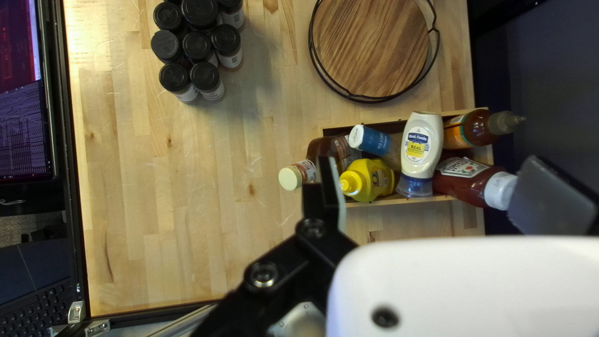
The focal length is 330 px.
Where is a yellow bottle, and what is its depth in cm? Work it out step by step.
Position in the image: (367, 182)
Opposite edges: (362, 158), (372, 201)
Size in pixels = √((372 - 362)² + (201 - 158)²) = 44 px
Actual size ≈ 7.2 cm
Depth = focal length · actual size / size in pixels = 330 · 7.2 / 44 = 54.0 cm
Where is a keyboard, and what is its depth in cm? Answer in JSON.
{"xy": [34, 313], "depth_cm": 74.5}
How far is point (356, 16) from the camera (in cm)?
61.4
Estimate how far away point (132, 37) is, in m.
0.596
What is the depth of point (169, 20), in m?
0.498
